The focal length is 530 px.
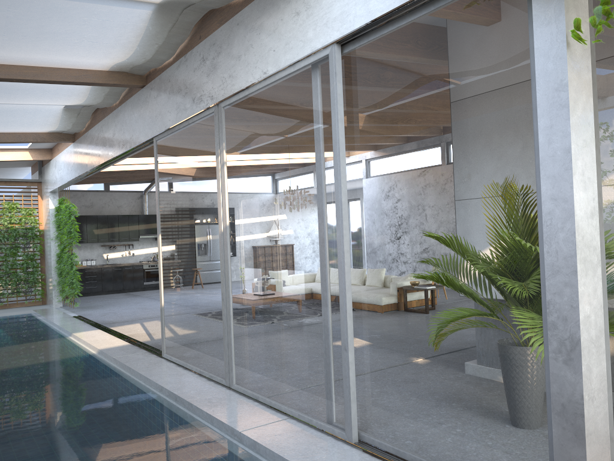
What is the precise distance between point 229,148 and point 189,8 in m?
1.44

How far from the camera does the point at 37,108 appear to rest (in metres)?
8.42

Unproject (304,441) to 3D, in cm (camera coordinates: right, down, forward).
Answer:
(-1, 147, 370)

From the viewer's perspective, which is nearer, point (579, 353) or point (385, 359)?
point (579, 353)

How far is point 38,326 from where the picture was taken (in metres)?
10.1

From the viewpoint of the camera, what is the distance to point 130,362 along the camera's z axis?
6413mm

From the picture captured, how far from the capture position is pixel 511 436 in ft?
8.85

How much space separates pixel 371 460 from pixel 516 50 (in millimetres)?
2518

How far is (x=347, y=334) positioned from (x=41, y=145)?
10.5m

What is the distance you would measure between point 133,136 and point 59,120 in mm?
2661

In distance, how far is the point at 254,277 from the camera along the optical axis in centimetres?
465

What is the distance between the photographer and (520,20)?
2591 mm

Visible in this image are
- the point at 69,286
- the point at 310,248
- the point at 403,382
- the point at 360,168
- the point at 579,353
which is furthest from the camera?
the point at 69,286

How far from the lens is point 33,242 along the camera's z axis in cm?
1303

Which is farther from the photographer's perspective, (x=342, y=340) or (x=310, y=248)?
(x=310, y=248)

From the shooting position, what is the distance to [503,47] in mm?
2672

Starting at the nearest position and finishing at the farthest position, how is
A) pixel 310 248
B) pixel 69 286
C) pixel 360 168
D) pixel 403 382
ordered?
pixel 403 382 < pixel 360 168 < pixel 310 248 < pixel 69 286

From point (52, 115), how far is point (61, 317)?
425 centimetres

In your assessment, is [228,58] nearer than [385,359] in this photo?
No

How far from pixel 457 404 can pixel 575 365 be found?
826mm

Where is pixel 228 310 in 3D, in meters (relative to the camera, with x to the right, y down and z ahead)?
(-0.74, 0.76, 5.06)

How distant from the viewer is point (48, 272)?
13.0 m

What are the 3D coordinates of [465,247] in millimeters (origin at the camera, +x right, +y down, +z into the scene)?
(864, 93, 2897)
